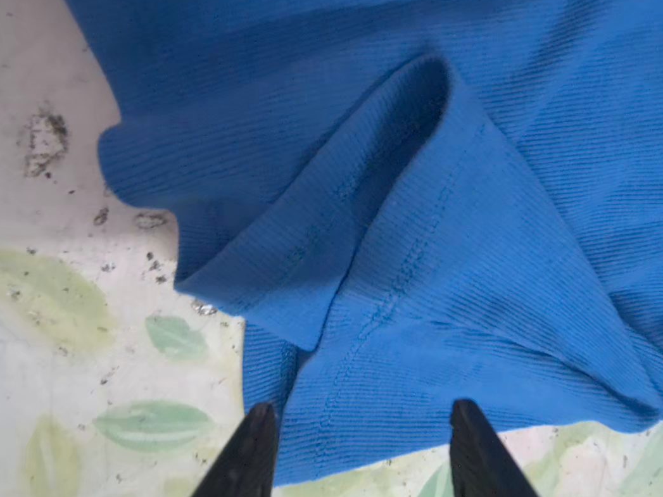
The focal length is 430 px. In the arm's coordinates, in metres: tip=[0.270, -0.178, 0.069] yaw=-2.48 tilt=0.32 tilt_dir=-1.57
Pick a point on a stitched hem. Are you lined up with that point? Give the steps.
Stitched hem: pixel (365, 321)
Where the gripper would land: (335, 331)
Offset right in the image ≈ 0.010 m
Offset up in the image ≈ 0.003 m
Image right, in the arm's axes = (cos(yaw), sin(yaw)) = (cos(-2.48), sin(-2.48)) = (-0.789, -0.614)
Image up, in the arm's axes = (-sin(yaw), cos(yaw)) = (0.614, -0.789)
Move = offset right · image right + offset up · image up = 0.010 · (-0.789, -0.614) + 0.003 · (0.614, -0.789) = (-0.006, -0.009) m
New position = tip + move = (0.270, -0.178) + (-0.006, -0.009) = (0.264, -0.187) m
Distance to move = √((-0.006)² + (-0.009)²) = 0.011 m
Lined up (within 0.02 m)? 0.011 < 0.02, so yes
